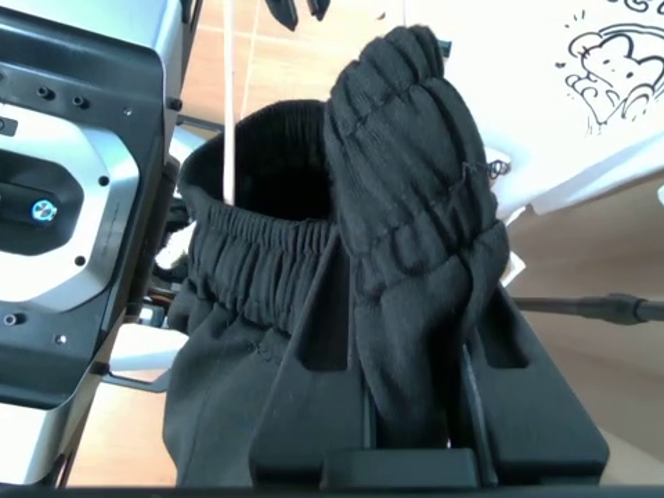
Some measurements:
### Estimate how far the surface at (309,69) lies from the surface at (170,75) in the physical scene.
About 93 centimetres

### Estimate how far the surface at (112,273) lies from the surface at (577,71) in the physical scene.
About 55 centimetres

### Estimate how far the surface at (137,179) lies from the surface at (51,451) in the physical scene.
About 20 centimetres

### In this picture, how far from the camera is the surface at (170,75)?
About 37 centimetres

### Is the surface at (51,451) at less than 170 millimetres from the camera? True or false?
False

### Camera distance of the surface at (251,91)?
About 120 centimetres

